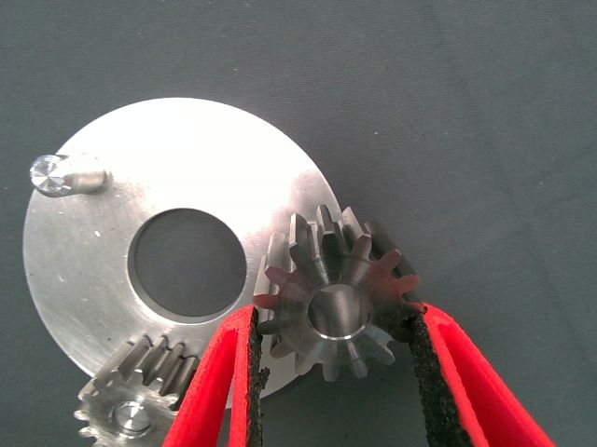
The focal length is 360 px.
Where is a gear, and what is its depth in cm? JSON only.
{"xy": [328, 297], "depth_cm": 8.8}
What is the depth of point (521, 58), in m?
0.150
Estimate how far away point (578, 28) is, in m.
0.148
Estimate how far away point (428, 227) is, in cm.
16.2
